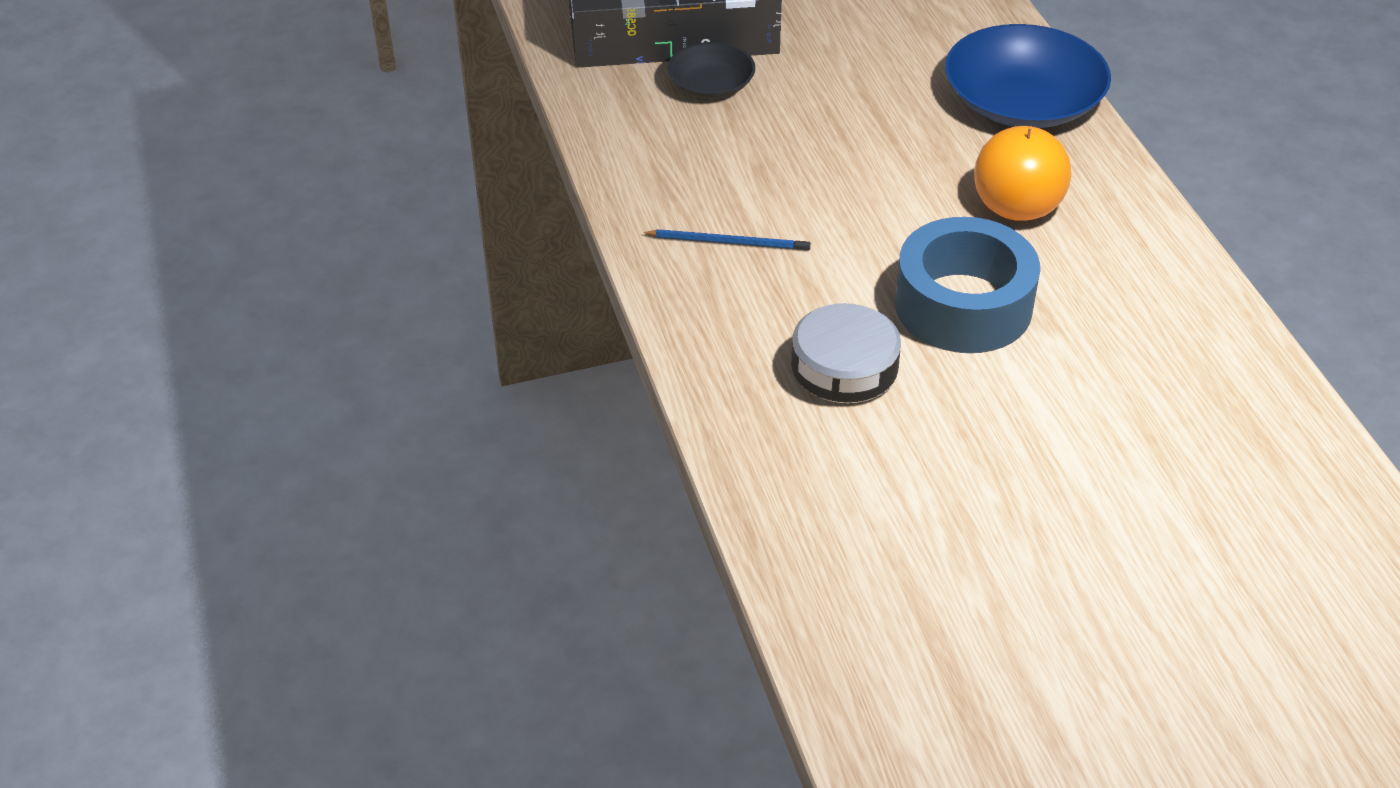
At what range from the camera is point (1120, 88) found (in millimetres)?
2983

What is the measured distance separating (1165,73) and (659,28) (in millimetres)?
1612

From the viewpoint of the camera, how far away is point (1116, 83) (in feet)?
9.820

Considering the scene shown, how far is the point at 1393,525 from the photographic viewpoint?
1.273 metres

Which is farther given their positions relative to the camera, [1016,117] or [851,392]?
[1016,117]

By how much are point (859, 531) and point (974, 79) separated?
564 millimetres

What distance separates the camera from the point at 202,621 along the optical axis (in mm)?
2198

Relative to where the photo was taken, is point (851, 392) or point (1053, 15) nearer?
point (851, 392)

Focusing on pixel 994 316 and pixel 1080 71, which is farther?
pixel 1080 71

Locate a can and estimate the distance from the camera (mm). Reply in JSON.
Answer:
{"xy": [845, 353], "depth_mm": 1350}

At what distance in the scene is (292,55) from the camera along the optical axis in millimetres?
3059

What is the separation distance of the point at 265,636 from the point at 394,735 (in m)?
0.231

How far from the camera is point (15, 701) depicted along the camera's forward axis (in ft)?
6.938

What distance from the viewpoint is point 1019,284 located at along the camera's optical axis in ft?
4.547

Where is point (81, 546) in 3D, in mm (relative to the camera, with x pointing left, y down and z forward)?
(809, 199, 2284)

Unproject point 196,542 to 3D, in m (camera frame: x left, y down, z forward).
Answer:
(0.660, 0.195, 2.288)

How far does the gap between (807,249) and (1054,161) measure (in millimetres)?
219

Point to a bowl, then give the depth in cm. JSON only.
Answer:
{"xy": [711, 69], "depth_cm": 166.7}

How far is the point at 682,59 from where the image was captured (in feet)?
5.445
